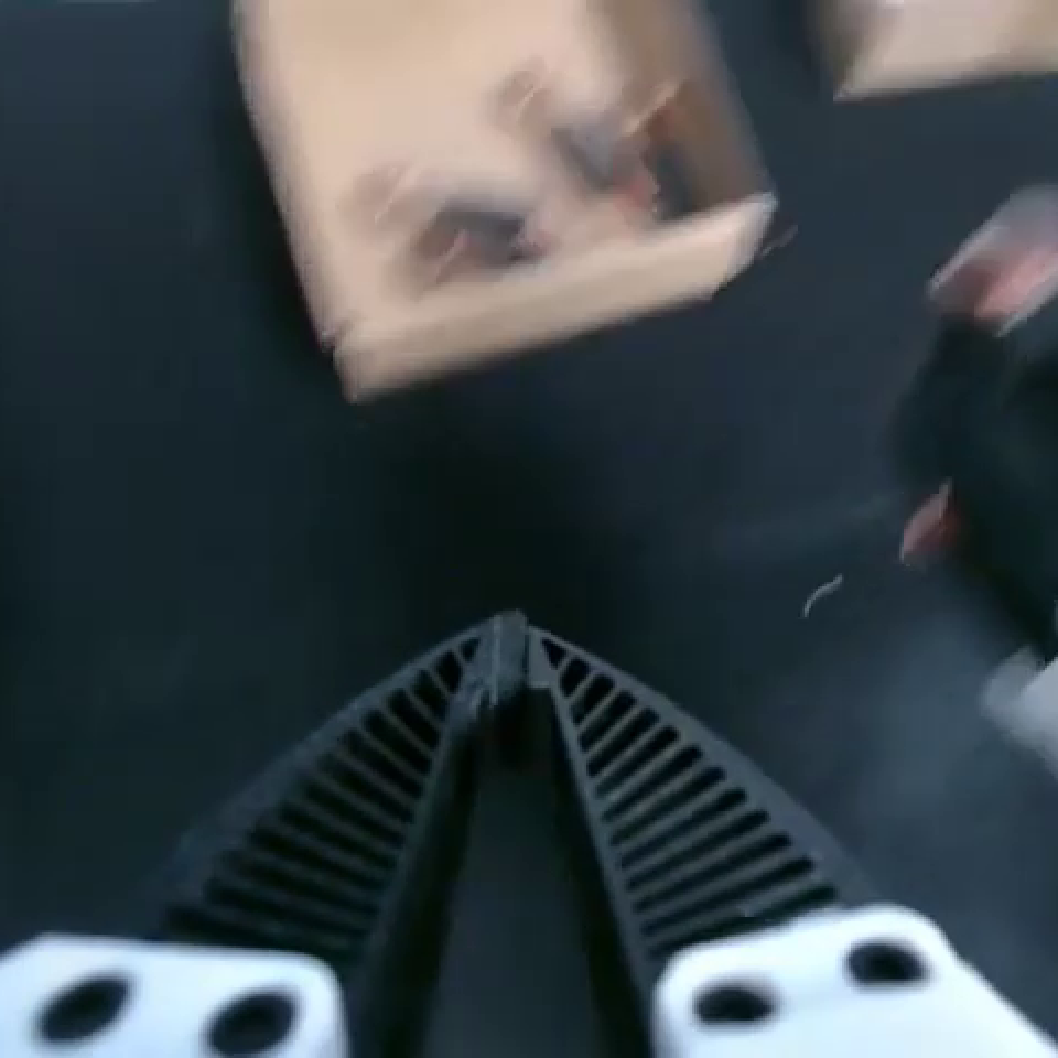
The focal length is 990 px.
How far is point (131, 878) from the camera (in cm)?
31.9
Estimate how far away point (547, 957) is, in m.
0.315
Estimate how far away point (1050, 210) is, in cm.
42.8
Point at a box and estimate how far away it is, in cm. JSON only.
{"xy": [558, 309], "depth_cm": 36.6}
